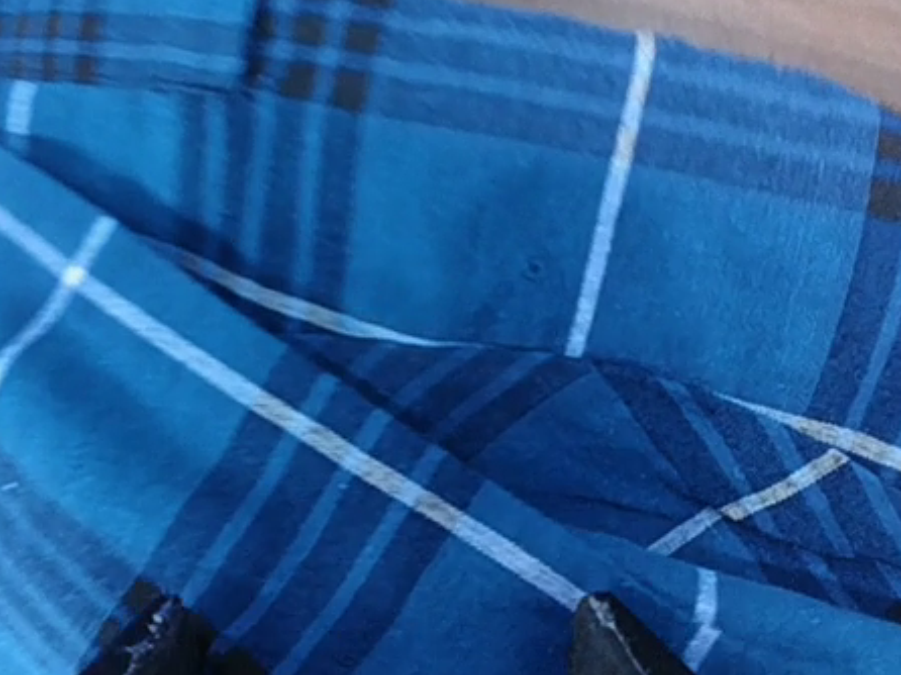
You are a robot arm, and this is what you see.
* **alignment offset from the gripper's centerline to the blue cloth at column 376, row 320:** 0.1 centimetres left, 3.3 centimetres up
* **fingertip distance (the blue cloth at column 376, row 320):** 5.2 centimetres
